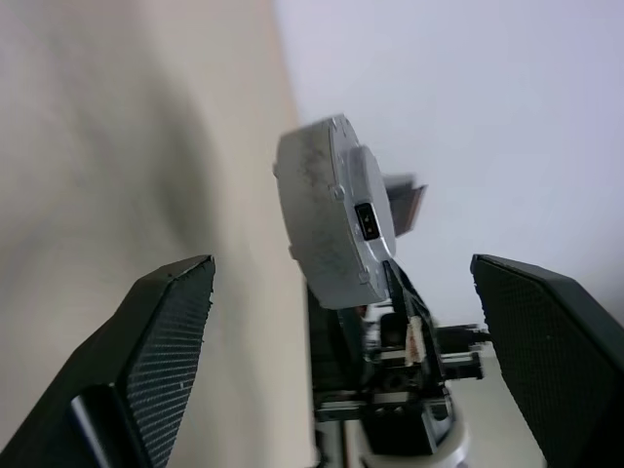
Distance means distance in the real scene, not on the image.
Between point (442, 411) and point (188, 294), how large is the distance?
0.548ft

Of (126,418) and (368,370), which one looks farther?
(368,370)

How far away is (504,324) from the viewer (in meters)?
0.087

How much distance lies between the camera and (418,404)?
0.192 m

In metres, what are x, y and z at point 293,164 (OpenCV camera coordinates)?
(-0.006, -0.024, 0.125)

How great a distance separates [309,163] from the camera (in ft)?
0.401

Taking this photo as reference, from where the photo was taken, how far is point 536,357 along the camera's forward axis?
2.87 inches

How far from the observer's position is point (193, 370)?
0.088 m

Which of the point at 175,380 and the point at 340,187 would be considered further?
the point at 340,187

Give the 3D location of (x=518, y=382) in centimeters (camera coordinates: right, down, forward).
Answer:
(4.4, 3.1, 8.1)

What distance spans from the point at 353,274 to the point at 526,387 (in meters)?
0.061

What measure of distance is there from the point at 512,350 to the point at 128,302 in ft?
0.262

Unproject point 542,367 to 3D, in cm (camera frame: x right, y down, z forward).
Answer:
(4.3, 2.5, 7.1)

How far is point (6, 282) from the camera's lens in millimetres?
102

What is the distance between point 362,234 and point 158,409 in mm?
83

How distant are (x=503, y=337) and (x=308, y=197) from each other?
0.218 ft

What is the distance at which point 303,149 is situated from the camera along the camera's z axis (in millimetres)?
125

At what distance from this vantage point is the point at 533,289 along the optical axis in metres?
0.074

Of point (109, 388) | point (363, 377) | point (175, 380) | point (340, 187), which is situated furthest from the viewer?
point (363, 377)

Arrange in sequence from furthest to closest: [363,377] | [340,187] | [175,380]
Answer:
[363,377]
[340,187]
[175,380]

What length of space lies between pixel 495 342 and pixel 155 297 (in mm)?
78

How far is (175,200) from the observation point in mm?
210

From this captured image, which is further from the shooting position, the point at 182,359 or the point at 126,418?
the point at 182,359
